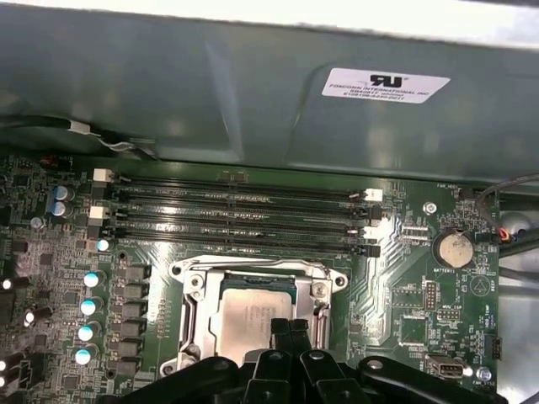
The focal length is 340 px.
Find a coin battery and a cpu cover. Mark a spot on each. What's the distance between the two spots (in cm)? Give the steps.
Coin battery: pixel (455, 247), depth: about 19.2 cm
Cpu cover: pixel (200, 301), depth: about 18.5 cm
Offset in the image plane: about 14.9 cm
Depth offset = 19.2 - 18.5 = 0.7 cm
Distance = sqrt(offset in the image plane^2 + depth offset^2) = sqrt(14.9^2 + 0.7^2) = 14.9 cm
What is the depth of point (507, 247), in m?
0.207
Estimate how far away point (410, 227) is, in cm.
19.8
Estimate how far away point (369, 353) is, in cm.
19.1
